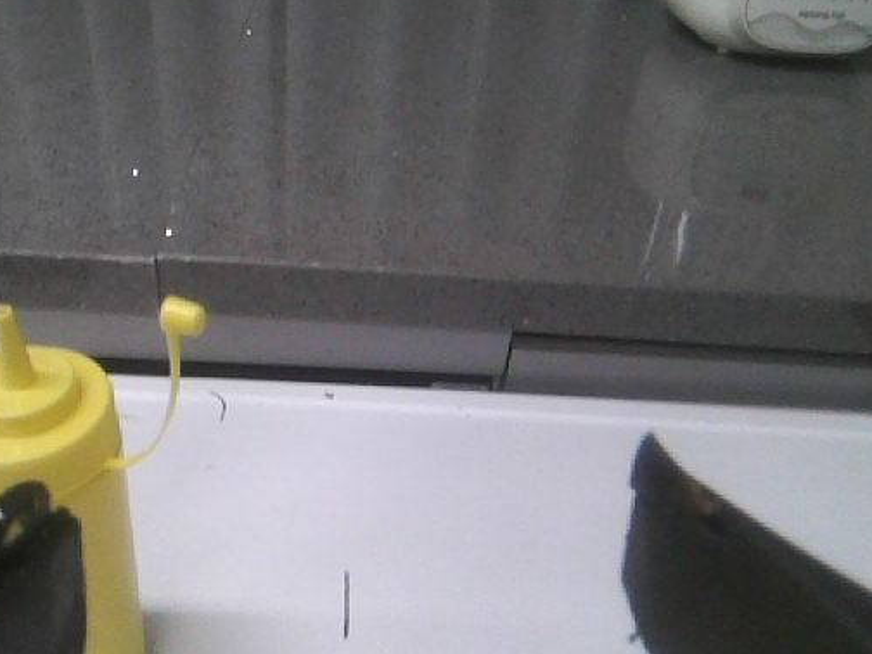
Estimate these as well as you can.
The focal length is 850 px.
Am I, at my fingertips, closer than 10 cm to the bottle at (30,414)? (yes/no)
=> No
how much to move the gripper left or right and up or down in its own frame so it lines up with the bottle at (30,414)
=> Left 10.2 cm; down 6.1 cm
